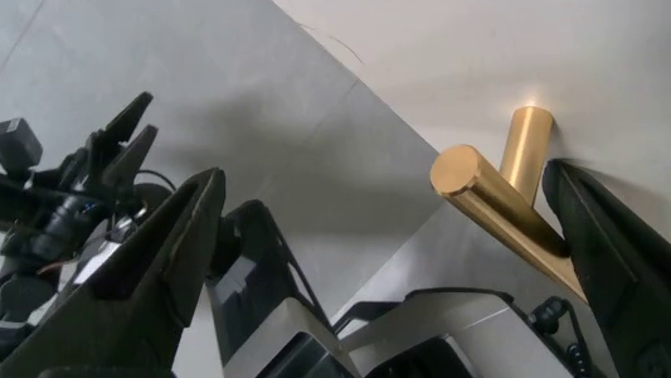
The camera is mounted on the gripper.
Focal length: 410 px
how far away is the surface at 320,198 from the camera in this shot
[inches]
about 34.5 inches
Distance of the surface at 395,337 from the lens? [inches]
about 27.1 inches
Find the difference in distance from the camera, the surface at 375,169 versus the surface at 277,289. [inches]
about 12.1 inches
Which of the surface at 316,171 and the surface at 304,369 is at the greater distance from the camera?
the surface at 316,171
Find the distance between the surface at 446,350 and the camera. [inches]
about 25.1 inches
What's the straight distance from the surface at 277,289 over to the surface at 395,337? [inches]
about 10.0 inches
